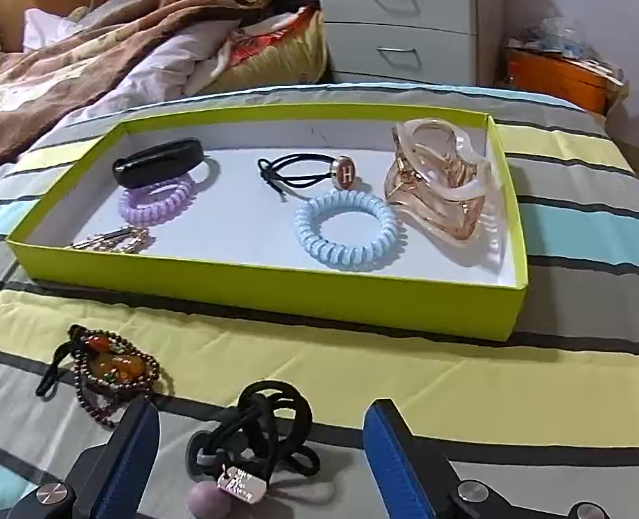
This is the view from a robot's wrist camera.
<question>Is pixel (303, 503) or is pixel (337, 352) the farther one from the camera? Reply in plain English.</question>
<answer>Between pixel (337, 352) and pixel (303, 503), the one that lies farther from the camera is pixel (337, 352).</answer>
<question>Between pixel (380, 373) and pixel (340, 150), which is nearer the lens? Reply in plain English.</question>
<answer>Comparing pixel (340, 150) with pixel (380, 373), the nearer to the camera is pixel (380, 373).</answer>
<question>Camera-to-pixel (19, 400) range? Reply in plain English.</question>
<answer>The picture puts pixel (19, 400) at a depth of 16.5 centimeters.</answer>
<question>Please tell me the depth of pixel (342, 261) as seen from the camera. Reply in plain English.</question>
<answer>The camera depth at pixel (342, 261) is 20.3 centimeters.</answer>
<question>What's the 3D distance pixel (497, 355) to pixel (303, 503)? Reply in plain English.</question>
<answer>Pixel (497, 355) and pixel (303, 503) sit about 9.7 centimeters from each other.</answer>
